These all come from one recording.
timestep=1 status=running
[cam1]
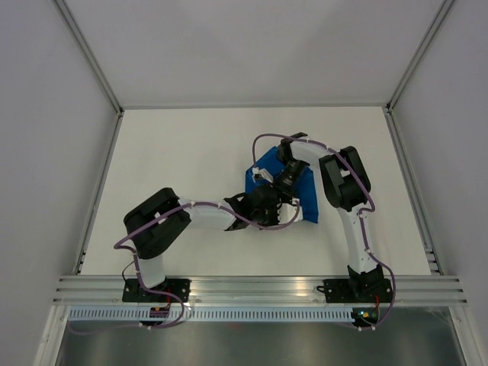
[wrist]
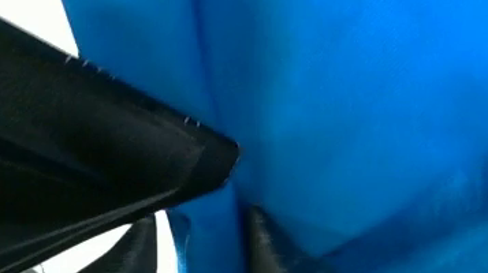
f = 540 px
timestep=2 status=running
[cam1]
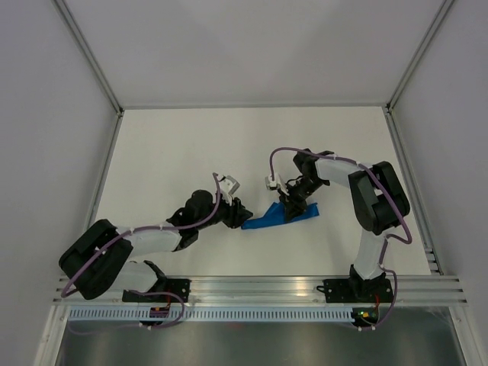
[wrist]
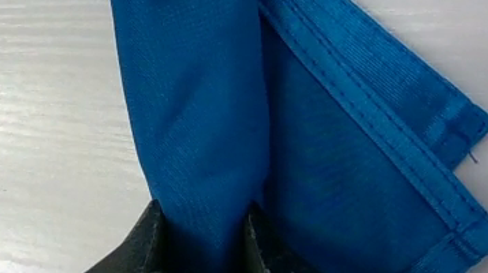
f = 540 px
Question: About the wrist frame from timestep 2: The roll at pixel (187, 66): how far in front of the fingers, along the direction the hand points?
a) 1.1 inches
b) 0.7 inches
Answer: b)

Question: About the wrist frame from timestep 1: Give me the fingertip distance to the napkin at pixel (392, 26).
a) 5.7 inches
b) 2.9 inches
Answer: b)

